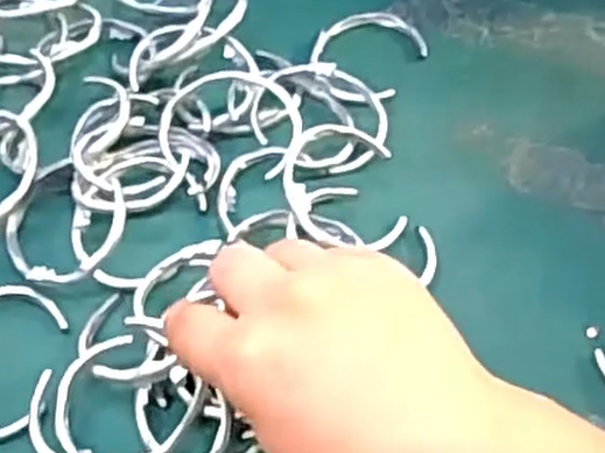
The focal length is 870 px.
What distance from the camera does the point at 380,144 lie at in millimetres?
421

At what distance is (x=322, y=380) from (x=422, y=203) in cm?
15.9

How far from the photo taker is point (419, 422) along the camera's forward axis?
259mm

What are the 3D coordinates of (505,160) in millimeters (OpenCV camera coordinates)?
(98, -33, 424)

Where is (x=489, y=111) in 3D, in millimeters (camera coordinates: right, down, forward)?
(94, -59, 442)

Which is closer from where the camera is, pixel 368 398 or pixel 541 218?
pixel 368 398

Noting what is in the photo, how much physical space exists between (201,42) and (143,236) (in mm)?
109

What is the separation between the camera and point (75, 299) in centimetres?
37.2

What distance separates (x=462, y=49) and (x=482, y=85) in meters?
0.027

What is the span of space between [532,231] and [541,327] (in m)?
0.050

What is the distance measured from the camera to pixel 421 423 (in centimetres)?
25.9

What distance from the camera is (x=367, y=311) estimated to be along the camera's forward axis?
279 millimetres

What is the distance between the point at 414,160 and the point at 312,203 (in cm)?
6.0

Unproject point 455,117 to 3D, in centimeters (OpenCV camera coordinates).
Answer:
(7.7, -5.6, 43.8)

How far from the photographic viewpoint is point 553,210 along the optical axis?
0.408 metres

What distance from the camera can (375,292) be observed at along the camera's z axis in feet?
0.943

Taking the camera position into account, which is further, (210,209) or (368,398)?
(210,209)

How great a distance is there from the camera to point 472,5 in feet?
1.610

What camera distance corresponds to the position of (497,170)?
1.378 feet

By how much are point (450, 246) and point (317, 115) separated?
0.097m

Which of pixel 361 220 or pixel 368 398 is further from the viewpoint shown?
pixel 361 220
